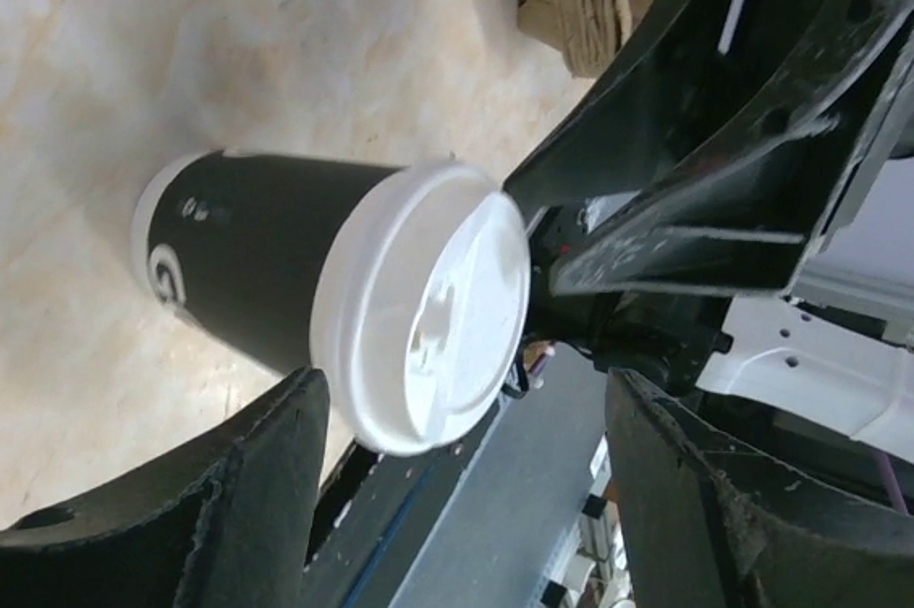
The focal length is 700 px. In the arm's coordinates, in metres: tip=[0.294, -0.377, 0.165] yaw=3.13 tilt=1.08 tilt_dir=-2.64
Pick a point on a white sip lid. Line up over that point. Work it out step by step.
White sip lid: pixel (421, 296)
Going straight down, the gripper lands at: (63, 252)
Error right in the image ≈ 0.021 m
Error up in the image ≈ 0.006 m, after correcting for the viewing angle (in raw pixels, the point is below the landing spot)
Image right, in the arm's axes = (cos(yaw), sin(yaw)) = (cos(3.13), sin(3.13)) = (-1.000, 0.012)
Image up, in the arm's axes = (-sin(yaw), cos(yaw)) = (-0.012, -1.000)
Move = error right × image right + error up × image up = 0.021 × (-1.000, 0.012) + 0.006 × (-0.012, -1.000) = (-0.021, -0.006) m
Target = tip + move = (0.294, -0.377) + (-0.021, -0.006) = (0.273, -0.383) m
Length of the move = √((-0.021)² + (-0.006)²) = 0.022 m
Already lined up (within 0.02 m)? 0.022 ≥ 0.02, so no
